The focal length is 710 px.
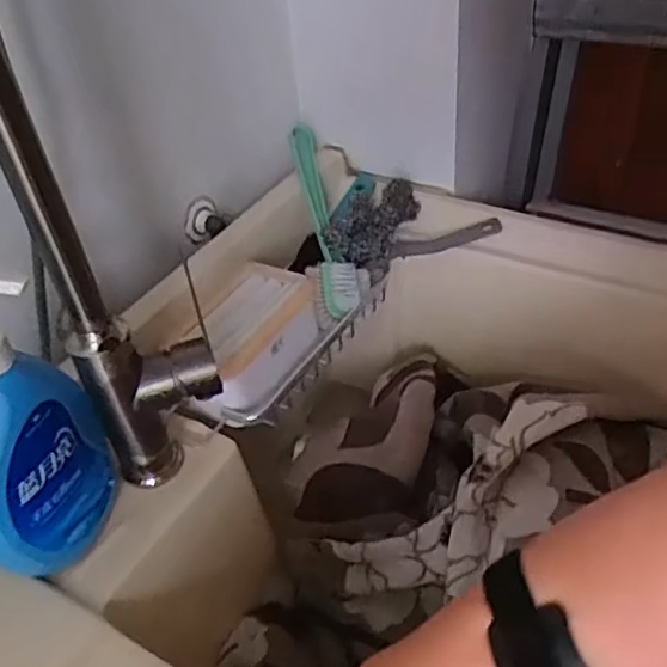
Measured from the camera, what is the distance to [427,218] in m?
0.691

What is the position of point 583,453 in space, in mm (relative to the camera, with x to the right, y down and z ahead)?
(208, 100, 591)

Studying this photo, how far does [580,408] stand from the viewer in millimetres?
580

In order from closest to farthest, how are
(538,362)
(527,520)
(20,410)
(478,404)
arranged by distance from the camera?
1. (20,410)
2. (527,520)
3. (478,404)
4. (538,362)

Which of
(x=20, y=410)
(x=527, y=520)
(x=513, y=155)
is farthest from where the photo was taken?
(x=513, y=155)

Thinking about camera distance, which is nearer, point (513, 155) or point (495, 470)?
point (495, 470)

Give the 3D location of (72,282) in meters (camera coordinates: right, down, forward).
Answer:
(-0.153, -0.030, 0.418)

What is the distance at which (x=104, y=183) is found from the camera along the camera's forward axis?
0.553 m

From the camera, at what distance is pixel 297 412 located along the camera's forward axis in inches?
30.25

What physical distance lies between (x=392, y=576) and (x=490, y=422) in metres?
0.156

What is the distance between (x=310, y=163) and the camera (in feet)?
2.292

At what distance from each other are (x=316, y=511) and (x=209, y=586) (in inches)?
4.05

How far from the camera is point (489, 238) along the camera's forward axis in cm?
65.5

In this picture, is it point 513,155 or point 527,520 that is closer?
point 527,520

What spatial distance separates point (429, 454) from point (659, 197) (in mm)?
647

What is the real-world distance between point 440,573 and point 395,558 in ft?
0.130

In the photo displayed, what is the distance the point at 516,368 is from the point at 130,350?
0.438 meters

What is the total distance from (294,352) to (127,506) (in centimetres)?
18.8

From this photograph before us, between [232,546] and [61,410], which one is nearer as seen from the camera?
[61,410]

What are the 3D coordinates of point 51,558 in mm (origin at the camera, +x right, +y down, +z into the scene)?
(-175, 140, 443)

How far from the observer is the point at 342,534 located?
58.4 centimetres

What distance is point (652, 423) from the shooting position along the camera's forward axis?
614mm

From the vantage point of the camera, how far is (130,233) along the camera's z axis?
0.578m
